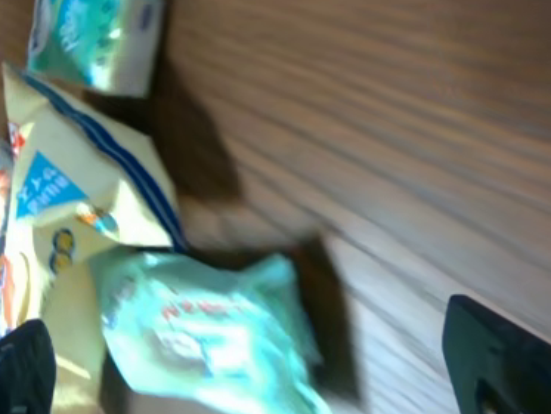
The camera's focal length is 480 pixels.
Vertical direction in the photo, the packet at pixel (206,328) to the snack bag at pixel (98,14): up.
Compared with the packet, the jaws are further to the right in the image.
The gripper is, relative to the snack bag at pixel (98,14) in this image, on the right.
